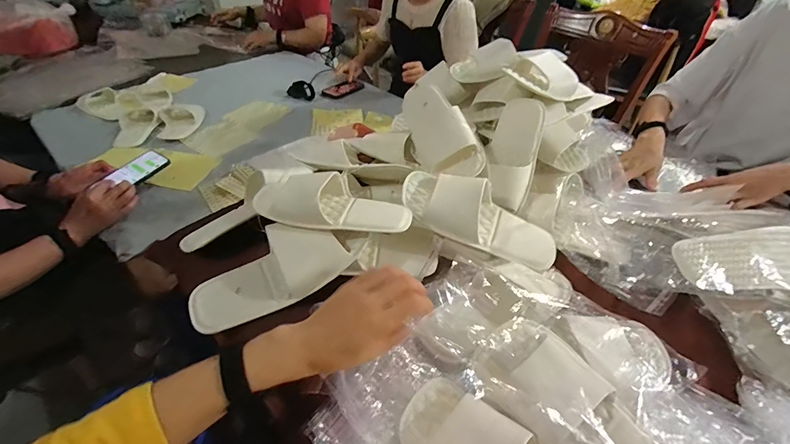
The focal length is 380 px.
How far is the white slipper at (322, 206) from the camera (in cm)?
56.6
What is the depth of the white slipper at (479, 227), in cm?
60.6
